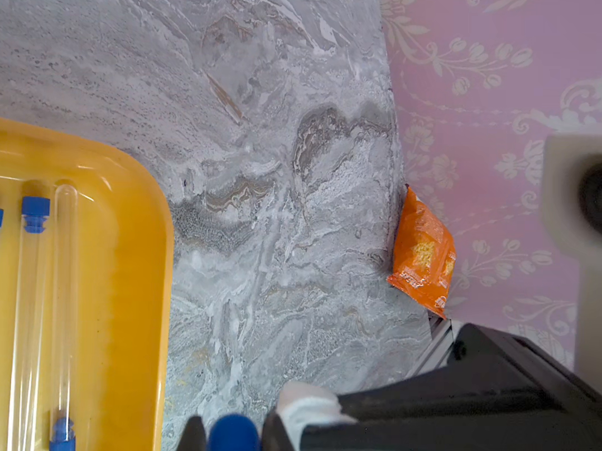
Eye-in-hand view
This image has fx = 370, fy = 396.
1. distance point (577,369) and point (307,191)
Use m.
0.304 metres.
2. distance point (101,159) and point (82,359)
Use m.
0.131 metres.
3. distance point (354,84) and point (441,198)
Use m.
0.262 metres.
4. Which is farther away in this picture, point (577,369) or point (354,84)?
Point (354,84).
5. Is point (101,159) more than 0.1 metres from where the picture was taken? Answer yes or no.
Yes.
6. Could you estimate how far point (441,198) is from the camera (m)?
0.663 metres.
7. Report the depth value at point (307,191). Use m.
0.423 metres.
